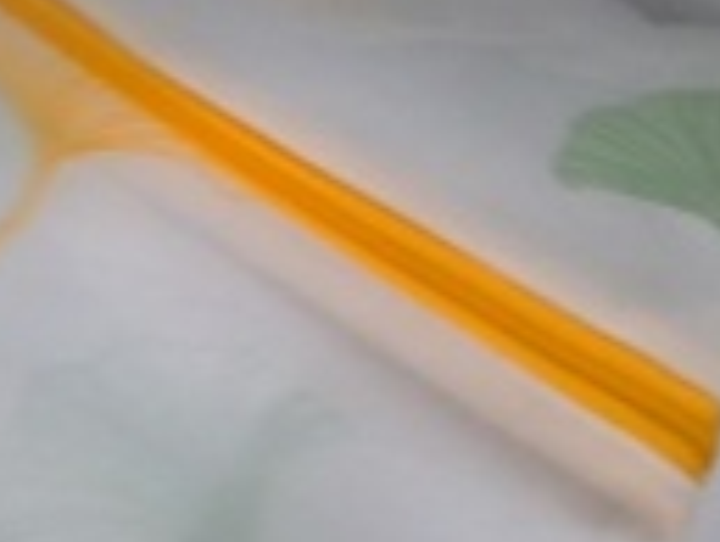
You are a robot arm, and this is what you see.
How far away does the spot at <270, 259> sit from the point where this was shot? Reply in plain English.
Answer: About 6.6 inches.
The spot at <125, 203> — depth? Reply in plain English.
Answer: 6.4 inches from the camera.
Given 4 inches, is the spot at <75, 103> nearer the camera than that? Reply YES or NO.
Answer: NO
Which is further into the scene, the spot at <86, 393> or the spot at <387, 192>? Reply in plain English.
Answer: The spot at <387, 192> lies farther out.
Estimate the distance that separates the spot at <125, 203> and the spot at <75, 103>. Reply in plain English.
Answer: That's roughly 0.8 inches.
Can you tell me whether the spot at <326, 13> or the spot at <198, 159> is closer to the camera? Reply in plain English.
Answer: Should be the spot at <198, 159>.
